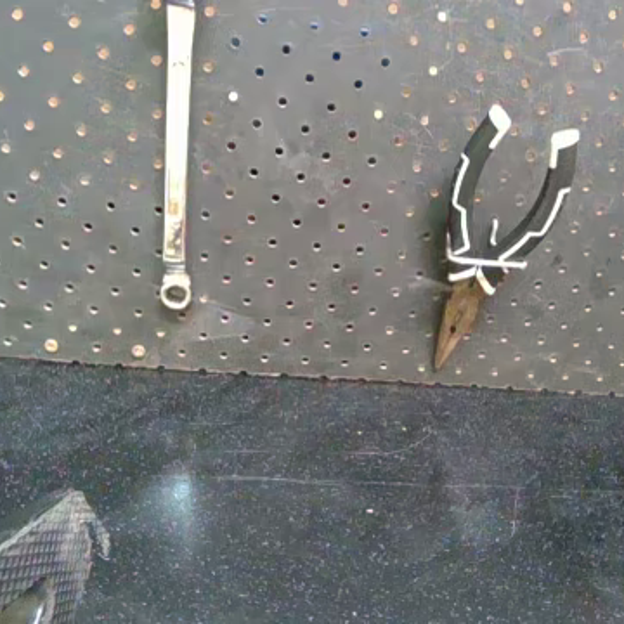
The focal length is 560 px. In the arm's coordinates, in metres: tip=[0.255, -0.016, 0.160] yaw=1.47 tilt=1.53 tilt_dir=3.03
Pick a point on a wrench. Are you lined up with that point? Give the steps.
Wrench: at (175, 293)
Spot straight below the gripper: below the picture
Gap right in the picture ≈ -0.104 m
Gap up in the picture ≈ 0.228 m
Picture right, in the arm's axes = (cos(yaw), sin(yaw)) = (cos(1.47), sin(1.47)) = (0.101, 0.995)
Picture up, in the arm's axes = (-sin(yaw), cos(yaw)) = (-0.995, 0.101)
Move = gap right · picture right + gap up · picture up = -0.104 · (0.101, 0.995) + 0.228 · (-0.995, 0.101) = (-0.237, -0.080) m
Target = tip + move = (0.255, -0.016) + (-0.237, -0.080) = (0.018, -0.096) m
Length of the move = √((-0.237)² + (-0.080)²) = 0.250 m
Lined up (within 0.02 m)? 0.250 ≥ 0.02, so no
